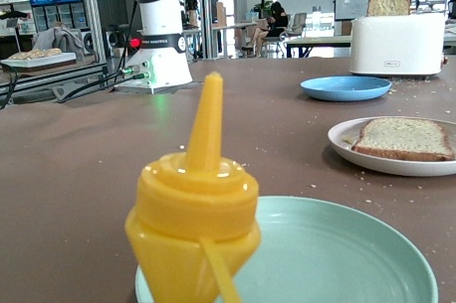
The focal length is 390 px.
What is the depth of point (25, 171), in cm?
54.2
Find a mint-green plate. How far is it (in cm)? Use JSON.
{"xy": [331, 271], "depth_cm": 28.7}
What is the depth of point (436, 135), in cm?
50.7
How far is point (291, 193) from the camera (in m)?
0.431
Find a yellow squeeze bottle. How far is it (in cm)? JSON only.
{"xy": [191, 225], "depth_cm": 10.1}
